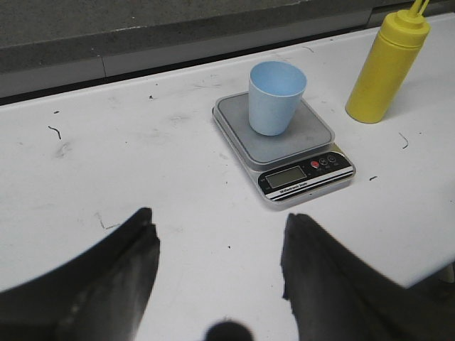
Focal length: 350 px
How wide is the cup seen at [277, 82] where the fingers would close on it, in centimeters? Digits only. 6.6
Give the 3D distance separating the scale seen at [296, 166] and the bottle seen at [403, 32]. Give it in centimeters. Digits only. 22.8
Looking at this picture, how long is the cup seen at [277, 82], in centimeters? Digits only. 9.9
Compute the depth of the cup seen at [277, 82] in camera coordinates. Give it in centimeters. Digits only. 48.3
